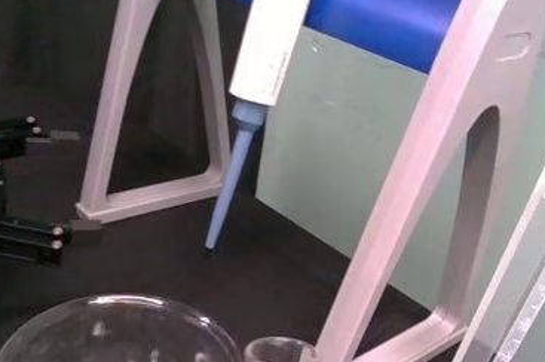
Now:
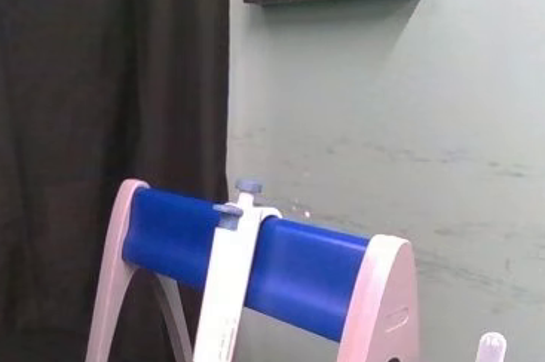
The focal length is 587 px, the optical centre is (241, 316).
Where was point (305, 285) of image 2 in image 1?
out of view
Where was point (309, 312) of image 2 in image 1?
[395, 30]
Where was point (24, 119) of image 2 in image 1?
out of view
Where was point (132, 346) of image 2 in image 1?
[157, 120]
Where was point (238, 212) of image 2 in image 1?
out of view
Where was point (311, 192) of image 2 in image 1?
out of view
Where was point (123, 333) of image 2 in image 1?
[149, 102]
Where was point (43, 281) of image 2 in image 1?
[59, 22]
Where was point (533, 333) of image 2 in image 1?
out of view
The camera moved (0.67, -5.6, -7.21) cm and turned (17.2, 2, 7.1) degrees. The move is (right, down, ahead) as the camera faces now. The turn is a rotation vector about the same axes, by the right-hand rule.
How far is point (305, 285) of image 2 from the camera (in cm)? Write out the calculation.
Match in image 1: out of view, so can't triangulate
Estimated depth: about 40.3 cm
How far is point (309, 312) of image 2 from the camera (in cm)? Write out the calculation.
Match in image 1: (395, 30)
Lens distortion: small
With the camera's turn undone = (395, 30) rotated by (-17.2, -2, -7.1) degrees = (337, 213)
Parallax in y = 213 - 312 = -99 px
Pixels from centre = 213 - 316 = -103 px
Depth = (focal length * move down - pixels from centre * move ahead) / parallax = (587 * (-5.6) - (-103) * (-7.21)) / (-99) = (-3287.2 - 742.63) / (-99) = -4029.83 / (-99) = 40.7 cm
